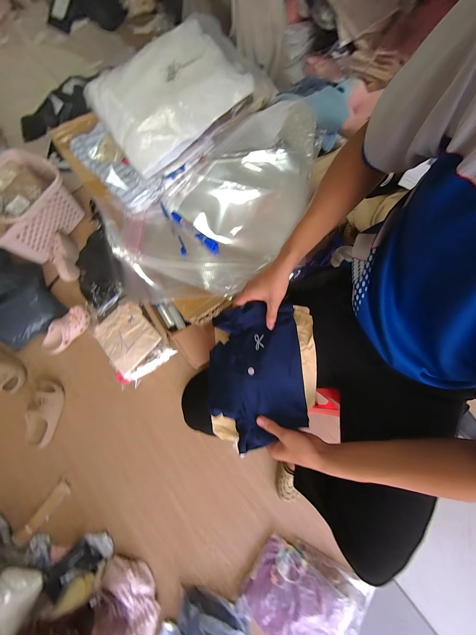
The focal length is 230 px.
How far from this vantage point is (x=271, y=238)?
20.02 inches

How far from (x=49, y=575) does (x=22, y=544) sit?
0.16m

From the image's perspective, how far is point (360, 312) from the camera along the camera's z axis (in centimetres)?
39.1

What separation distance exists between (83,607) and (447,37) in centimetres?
137.9

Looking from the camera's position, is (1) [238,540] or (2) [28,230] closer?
(1) [238,540]

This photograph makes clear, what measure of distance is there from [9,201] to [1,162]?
16.8cm

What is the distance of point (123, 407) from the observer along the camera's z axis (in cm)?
97.1

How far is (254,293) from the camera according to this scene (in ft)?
1.41

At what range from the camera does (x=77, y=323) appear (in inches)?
39.17

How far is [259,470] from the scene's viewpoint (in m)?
0.95

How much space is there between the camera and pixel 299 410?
1.428 feet

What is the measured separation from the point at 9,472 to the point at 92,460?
0.29 m

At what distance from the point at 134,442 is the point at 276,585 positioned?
714 millimetres

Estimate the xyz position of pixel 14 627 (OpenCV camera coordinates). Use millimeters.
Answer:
(-629, 877, 652)

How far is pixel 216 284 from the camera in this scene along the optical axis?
48.5cm

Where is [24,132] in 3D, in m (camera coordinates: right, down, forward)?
(-1.196, -1.042, 1.298)

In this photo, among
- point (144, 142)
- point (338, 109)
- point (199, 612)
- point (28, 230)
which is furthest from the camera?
point (28, 230)

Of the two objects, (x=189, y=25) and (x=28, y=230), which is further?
(x=28, y=230)

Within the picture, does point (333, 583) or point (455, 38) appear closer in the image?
point (455, 38)

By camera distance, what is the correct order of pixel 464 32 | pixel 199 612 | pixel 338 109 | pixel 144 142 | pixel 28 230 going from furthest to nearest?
pixel 28 230, pixel 199 612, pixel 338 109, pixel 144 142, pixel 464 32

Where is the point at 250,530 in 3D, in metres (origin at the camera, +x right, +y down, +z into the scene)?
(0.053, 0.808, 0.861)

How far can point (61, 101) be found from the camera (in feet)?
4.08

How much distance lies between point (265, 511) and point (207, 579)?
0.29 metres
